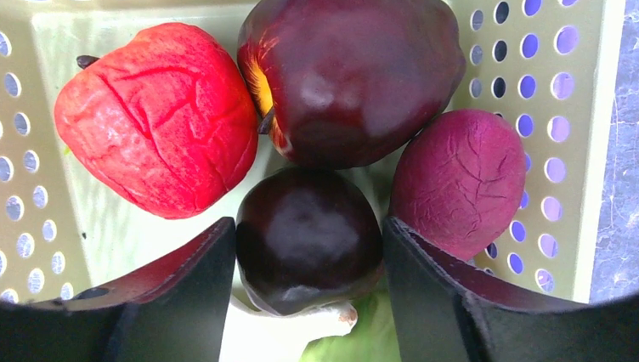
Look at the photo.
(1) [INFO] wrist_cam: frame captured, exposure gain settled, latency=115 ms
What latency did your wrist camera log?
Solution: The logged latency was 115 ms.
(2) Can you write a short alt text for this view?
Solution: Red and purple produce sits in a pale basket with round holes in its sides.
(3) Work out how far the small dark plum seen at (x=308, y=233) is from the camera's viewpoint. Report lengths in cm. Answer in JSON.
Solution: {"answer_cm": 13}
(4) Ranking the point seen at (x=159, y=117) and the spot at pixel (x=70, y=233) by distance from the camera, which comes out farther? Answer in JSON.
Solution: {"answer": "spot at pixel (x=70, y=233)"}
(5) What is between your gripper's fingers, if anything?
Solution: A dark, shiny, rounded item
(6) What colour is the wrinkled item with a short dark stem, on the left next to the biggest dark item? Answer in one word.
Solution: Red
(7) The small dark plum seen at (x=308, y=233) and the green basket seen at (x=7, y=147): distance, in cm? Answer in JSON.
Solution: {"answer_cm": 11}
